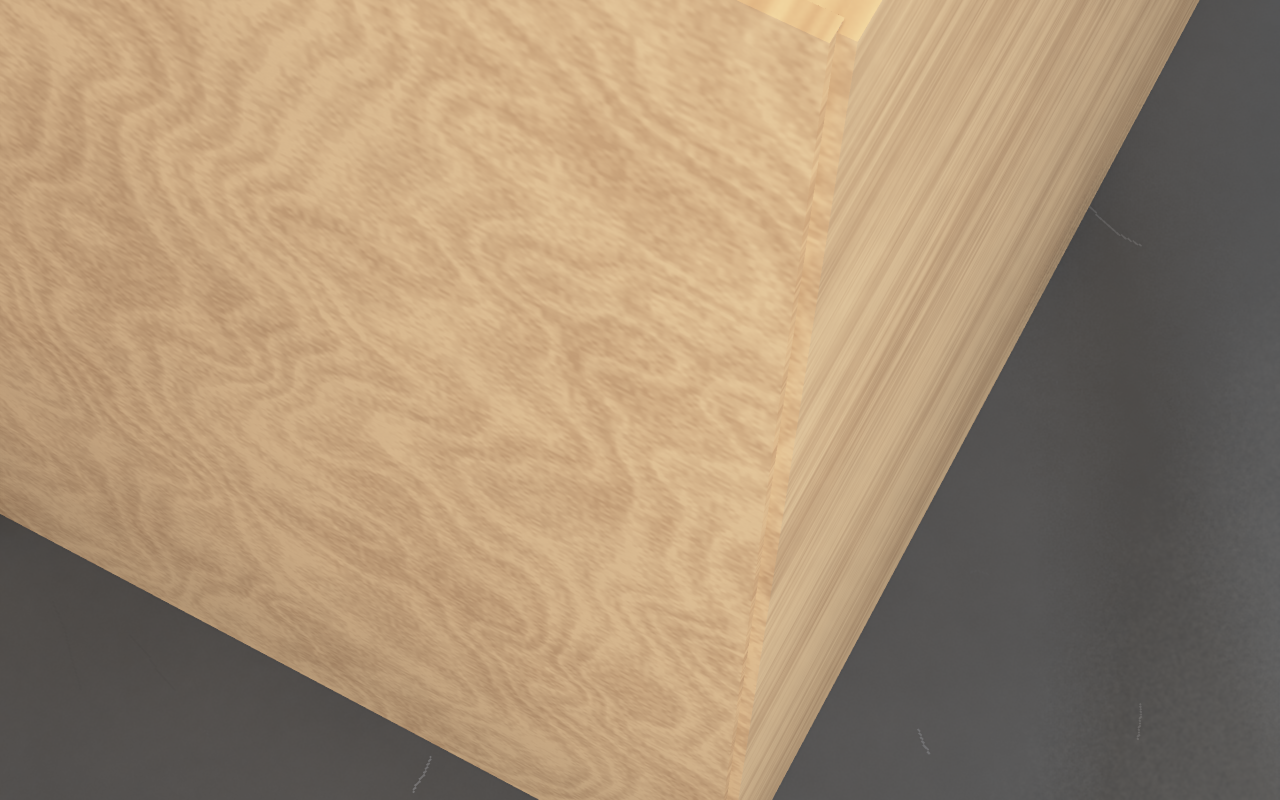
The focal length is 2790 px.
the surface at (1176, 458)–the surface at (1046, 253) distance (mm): 94
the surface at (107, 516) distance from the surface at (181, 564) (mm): 28
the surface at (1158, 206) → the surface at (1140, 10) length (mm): 179
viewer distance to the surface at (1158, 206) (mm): 1001
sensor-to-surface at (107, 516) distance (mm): 878
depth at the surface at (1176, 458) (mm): 961
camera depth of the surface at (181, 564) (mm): 883
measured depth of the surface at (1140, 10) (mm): 832
